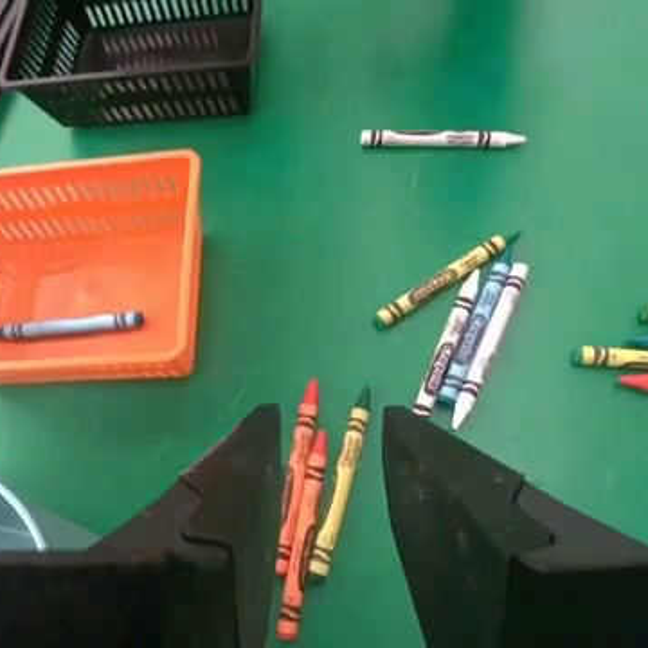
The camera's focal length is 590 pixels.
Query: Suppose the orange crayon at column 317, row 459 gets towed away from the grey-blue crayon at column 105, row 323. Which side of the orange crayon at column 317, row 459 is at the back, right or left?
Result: left
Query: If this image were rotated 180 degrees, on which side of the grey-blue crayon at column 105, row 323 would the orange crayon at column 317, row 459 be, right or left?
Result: left
